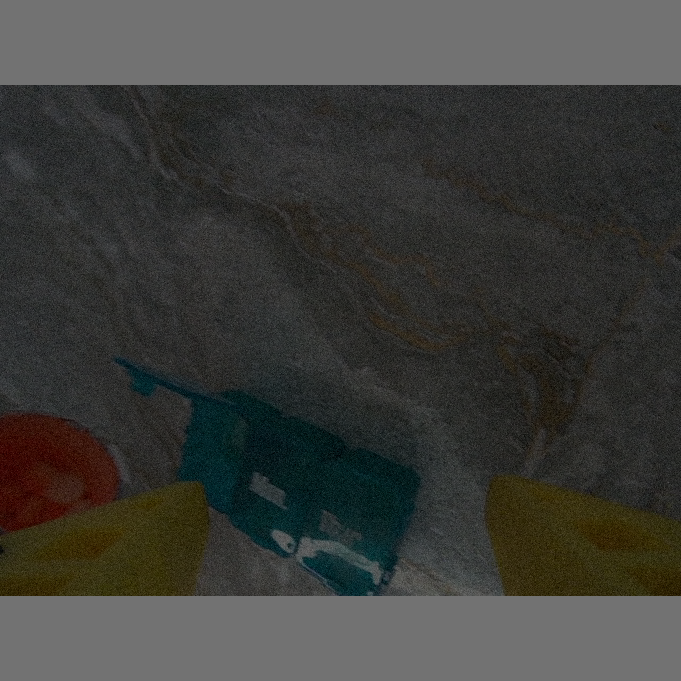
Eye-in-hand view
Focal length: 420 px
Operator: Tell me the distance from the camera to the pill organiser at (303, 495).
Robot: 13.1 centimeters.
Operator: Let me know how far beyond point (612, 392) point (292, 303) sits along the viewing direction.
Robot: 4.5 centimeters.
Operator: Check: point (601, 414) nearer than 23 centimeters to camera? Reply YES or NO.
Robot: YES.
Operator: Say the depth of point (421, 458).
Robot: 13.9 centimeters.
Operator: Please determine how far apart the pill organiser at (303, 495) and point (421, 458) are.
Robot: 4.1 centimeters.
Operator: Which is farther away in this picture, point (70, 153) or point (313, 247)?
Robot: Point (70, 153).
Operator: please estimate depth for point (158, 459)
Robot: 19.3 centimeters.
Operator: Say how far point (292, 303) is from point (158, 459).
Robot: 10.2 centimeters.
